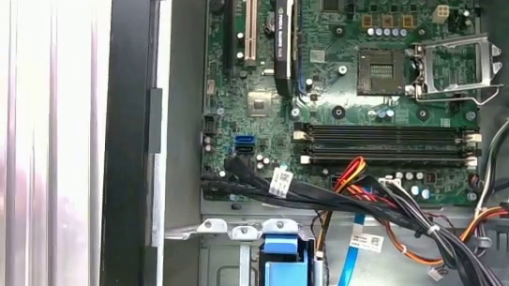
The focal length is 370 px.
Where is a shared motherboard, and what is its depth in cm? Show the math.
Pixel: (344, 58)
Opposite edges: (207, 69), (489, 81)
Apparent size = sqrt((489 - 207)^2 + (81 - 69)^2) = 282 px
Actual size: about 24.4 cm
Distance = focal length * actual size / apparent size = 370 * 24.4 / 282 = 32.0 cm
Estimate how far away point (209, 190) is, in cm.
31.7
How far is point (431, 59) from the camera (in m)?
0.327
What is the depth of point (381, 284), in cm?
34.1
